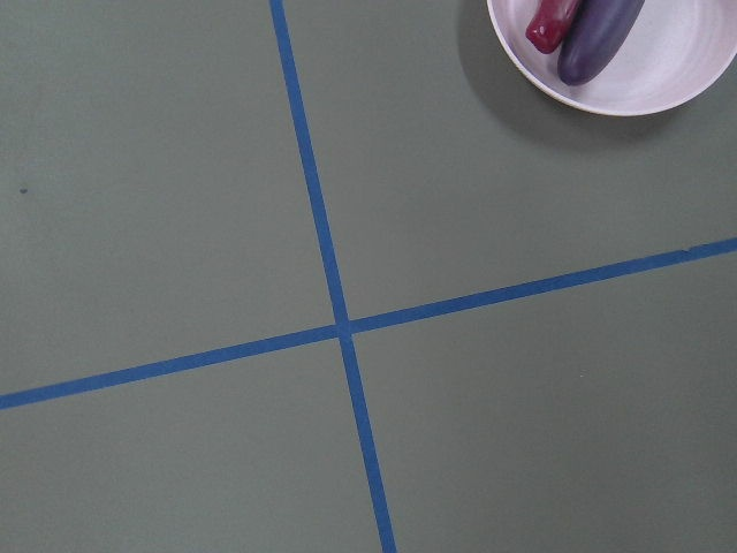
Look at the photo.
Input: So how far away from us is the spot at pixel <143, 521> in this picture? Report lengths in mm. Roughly is fine. Tell me briefly.
Output: Approximately 392 millimetres.
Input: Does the spot at pixel <590, 212> lie beyond 1000 millimetres of the camera?
Output: no
Input: distance the spot at pixel <692, 119> and the spot at pixel <590, 212>
Report lengths in mm. Roughly is fine. Answer in a sentence.
Output: That's roughly 112 millimetres.
Input: How much is the distance from the spot at pixel <358, 249> to the spot at pixel <426, 530>? Report lengths in mm. Roughly is fine. Tell me briefly.
Output: Looks like 214 millimetres.
Input: How far is the spot at pixel <27, 202> located from the spot at pixel <506, 507>? Report lengths in mm. Roughly is fine. Tell me briefly.
Output: Estimated: 430 millimetres.
